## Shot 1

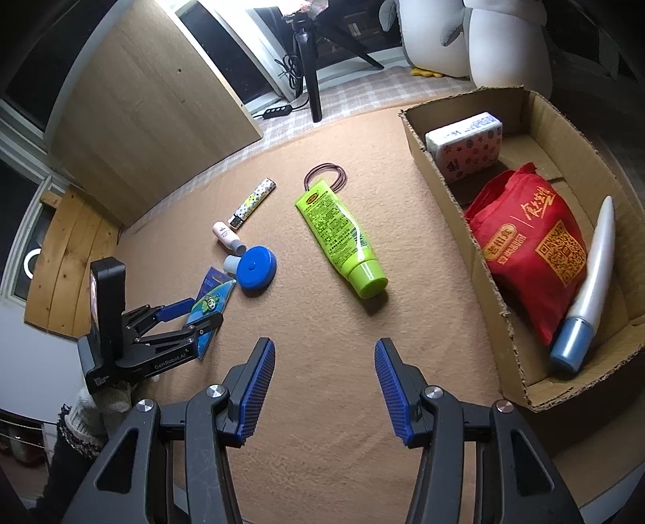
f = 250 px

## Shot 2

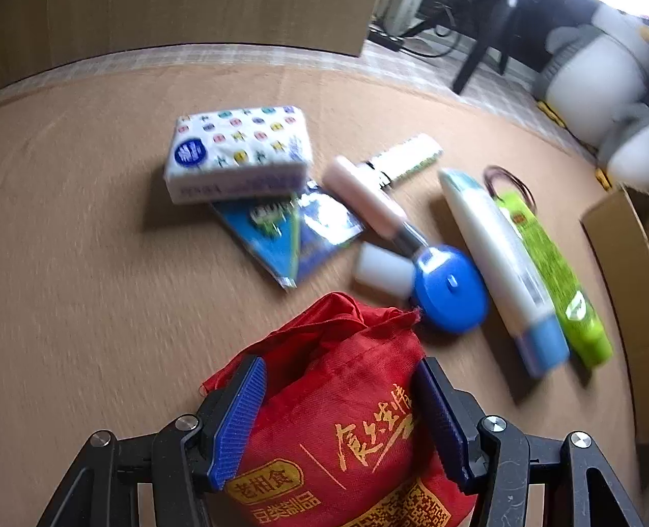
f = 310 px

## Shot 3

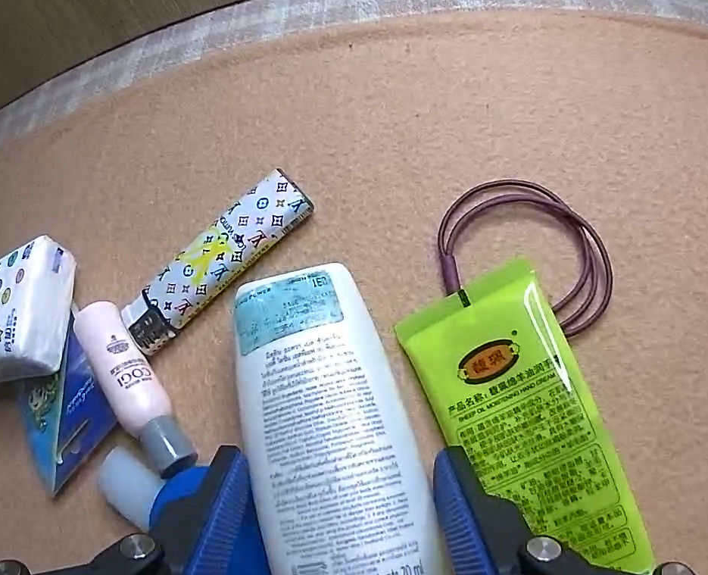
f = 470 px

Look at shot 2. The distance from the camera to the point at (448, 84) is 29.8 cm.
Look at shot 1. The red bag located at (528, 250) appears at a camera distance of 12.2 cm.
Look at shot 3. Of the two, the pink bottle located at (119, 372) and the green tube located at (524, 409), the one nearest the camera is the green tube.
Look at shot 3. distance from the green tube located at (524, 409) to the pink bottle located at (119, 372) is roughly 13.0 cm
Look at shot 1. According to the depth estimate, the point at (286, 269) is 26.2 cm from the camera.
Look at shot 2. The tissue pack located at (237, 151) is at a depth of 14.4 cm.
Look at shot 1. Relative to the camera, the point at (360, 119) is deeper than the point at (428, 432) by 23.5 cm.
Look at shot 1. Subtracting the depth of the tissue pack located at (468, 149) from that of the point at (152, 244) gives 28.4 cm.
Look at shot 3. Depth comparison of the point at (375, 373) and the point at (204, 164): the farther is the point at (204, 164).
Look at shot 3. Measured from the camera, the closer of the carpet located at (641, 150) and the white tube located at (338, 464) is the white tube.
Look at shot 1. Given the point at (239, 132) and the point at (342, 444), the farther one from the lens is the point at (239, 132).
